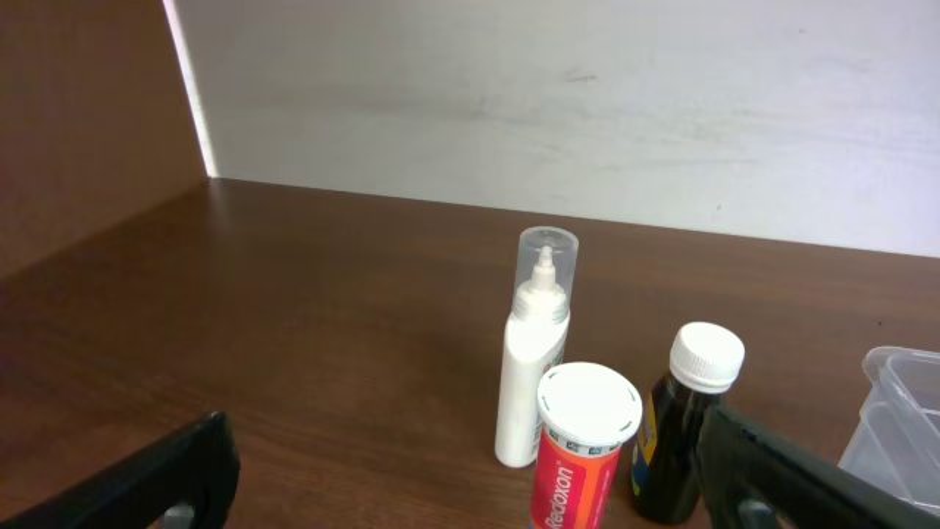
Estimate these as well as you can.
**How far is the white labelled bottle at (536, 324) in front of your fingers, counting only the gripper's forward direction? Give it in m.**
0.133m

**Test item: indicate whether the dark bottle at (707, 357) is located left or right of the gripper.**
Right

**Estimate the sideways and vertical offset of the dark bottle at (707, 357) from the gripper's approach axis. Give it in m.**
0.107m to the right and 0.059m down

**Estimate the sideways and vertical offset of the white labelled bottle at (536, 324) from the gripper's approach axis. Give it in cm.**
3.4cm to the right and 6.0cm down

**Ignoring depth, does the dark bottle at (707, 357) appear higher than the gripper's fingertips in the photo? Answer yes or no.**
Yes

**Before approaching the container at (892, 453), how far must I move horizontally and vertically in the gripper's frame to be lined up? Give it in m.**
0.199m to the right and 0.105m down

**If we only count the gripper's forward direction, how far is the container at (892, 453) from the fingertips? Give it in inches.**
3.6in

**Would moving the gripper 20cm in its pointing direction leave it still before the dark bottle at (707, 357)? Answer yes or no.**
No

